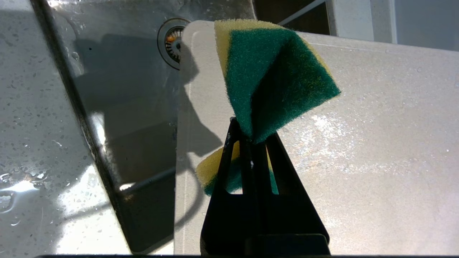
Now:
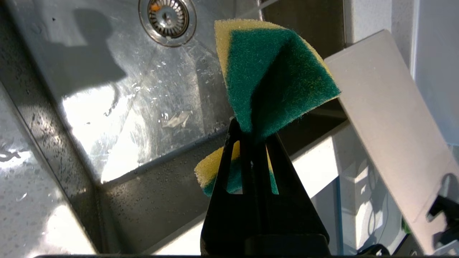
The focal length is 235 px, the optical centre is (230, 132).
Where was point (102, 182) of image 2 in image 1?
[120, 188]
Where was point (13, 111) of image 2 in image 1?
[71, 110]
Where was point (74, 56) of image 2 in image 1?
[103, 78]
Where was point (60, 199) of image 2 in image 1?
[99, 183]
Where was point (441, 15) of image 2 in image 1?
[416, 40]
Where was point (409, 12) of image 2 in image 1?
[389, 39]
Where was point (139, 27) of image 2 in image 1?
[157, 55]
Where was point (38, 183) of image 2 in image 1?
[84, 168]
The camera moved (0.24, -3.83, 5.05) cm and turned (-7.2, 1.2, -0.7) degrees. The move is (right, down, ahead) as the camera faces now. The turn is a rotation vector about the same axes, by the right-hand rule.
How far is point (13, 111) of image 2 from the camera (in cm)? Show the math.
Same point in image 1: (71, 110)
Lens distortion: small
With the camera's turn undone = (71, 110) rotated by (7.2, -1.2, 0.7) degrees = (61, 77)
Parallax in x = 61 - 13 = 48 px
Pixels from centre = 61 - 230 = -169 px
Depth = (focal length * move right - pixels from centre * move ahead) / parallax = (235 * 0.24 - (-169) * 5.05) / 48 = (56.4 - (-853.45)) / 48 = 909.85 / 48 = 19.0 cm
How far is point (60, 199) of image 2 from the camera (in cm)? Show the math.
Same point in image 1: (99, 183)
Lens distortion: small
With the camera's turn undone = (99, 183) rotated by (7.2, -1.2, 0.7) degrees = (95, 152)
Parallax in y = 152 - 199 = -47 px
Pixels from centre = 152 - 132 = 20 px
Depth = (focal length * move down - pixels from centre * move ahead) / parallax = (235 * (-3.83) - 20 * 5.05) / (-47) = (-900.05 - 101) / (-47) = -1001.05 / (-47) = 21.3 cm
